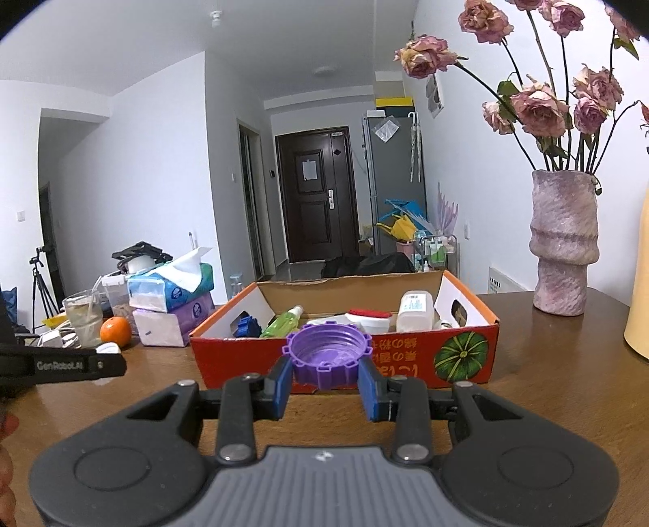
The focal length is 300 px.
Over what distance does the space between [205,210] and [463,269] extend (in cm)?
227.0

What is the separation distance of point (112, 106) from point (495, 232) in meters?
3.959

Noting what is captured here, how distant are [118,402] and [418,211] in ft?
8.398

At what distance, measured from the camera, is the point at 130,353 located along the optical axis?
0.436m

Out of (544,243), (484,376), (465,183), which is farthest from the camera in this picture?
(465,183)

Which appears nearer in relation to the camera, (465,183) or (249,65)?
(465,183)

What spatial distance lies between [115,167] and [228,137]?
1352mm

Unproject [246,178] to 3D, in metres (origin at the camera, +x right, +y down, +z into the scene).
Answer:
(-1.005, -1.459, 3.570)

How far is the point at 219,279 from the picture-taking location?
111.40 inches

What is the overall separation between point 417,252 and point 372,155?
126.4cm

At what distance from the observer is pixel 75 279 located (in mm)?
3028

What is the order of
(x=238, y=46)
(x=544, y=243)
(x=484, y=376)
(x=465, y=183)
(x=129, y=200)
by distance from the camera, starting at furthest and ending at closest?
(x=129, y=200), (x=238, y=46), (x=465, y=183), (x=544, y=243), (x=484, y=376)

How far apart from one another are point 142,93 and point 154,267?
3.230m

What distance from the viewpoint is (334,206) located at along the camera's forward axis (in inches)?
182.44

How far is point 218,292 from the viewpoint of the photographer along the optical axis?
287.4 centimetres

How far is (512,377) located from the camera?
0.283 m

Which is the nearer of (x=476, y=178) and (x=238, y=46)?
(x=476, y=178)

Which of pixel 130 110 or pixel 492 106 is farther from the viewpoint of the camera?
pixel 130 110

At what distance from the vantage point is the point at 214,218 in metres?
2.638

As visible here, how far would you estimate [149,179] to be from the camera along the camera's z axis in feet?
8.377

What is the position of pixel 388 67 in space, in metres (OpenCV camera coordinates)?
(0.752, -2.704, 2.819)

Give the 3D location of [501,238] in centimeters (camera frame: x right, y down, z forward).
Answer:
(80.7, -25.0, 120.2)

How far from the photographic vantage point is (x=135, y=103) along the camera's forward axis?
2.324 m
